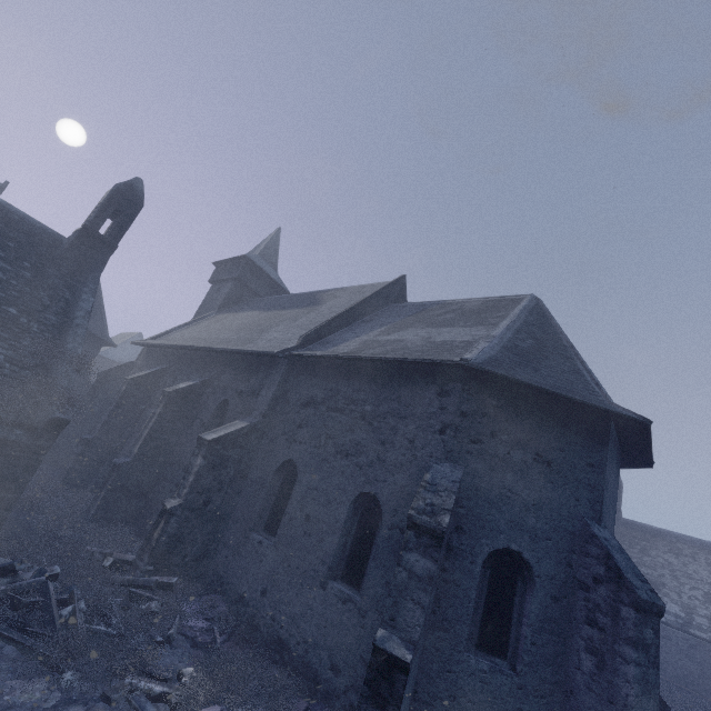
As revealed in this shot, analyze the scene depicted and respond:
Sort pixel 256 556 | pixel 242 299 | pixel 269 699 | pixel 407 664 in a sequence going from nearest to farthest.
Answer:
pixel 407 664 → pixel 269 699 → pixel 256 556 → pixel 242 299

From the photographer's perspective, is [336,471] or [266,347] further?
[266,347]

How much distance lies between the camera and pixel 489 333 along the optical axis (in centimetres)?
927

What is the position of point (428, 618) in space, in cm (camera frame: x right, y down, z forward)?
(125, 453, 612)

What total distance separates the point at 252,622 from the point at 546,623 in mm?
6261

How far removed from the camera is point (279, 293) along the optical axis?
26438 millimetres

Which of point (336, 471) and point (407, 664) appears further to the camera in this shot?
point (336, 471)

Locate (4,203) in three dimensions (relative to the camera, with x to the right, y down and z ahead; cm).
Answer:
(-1269, -549, 1287)

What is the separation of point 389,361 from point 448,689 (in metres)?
6.38

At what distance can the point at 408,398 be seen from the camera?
8625 millimetres

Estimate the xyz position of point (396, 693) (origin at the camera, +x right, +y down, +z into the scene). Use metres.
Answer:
(0.58, 4.84, 5.08)

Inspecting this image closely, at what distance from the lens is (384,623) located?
18.5ft

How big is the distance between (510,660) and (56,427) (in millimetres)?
11211

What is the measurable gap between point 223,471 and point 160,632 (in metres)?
3.76

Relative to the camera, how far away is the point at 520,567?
695 centimetres

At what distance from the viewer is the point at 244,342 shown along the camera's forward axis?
1420 cm

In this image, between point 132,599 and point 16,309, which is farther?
point 16,309

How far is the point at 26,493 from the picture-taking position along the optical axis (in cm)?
1180

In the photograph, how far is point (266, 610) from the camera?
820 centimetres

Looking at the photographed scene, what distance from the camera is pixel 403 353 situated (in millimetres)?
9406

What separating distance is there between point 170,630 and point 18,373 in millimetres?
7478

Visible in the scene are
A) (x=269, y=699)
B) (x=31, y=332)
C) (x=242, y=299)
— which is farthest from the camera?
(x=242, y=299)

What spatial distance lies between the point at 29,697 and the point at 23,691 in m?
0.12
